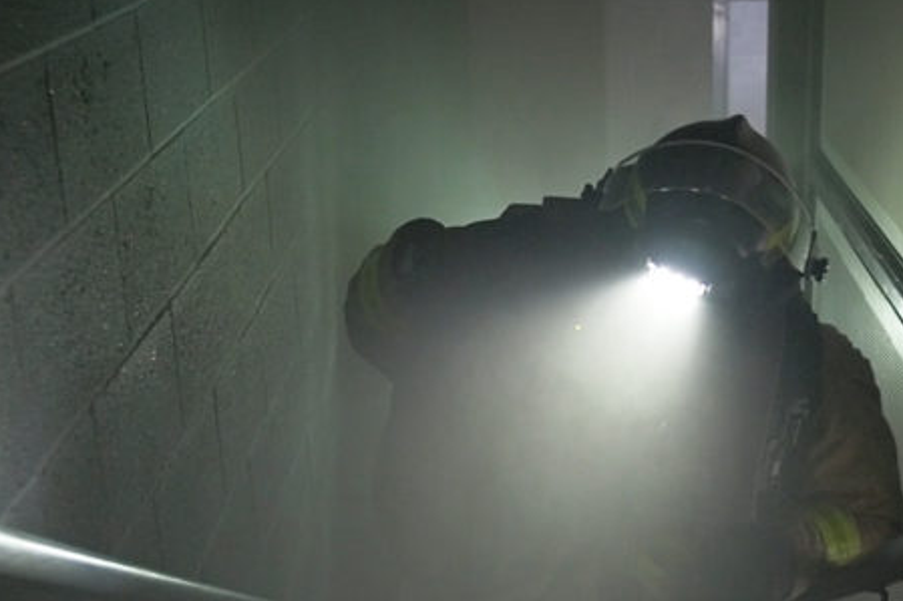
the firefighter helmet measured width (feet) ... 0.9
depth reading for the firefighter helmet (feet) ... 6.2
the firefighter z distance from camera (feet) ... 7.1
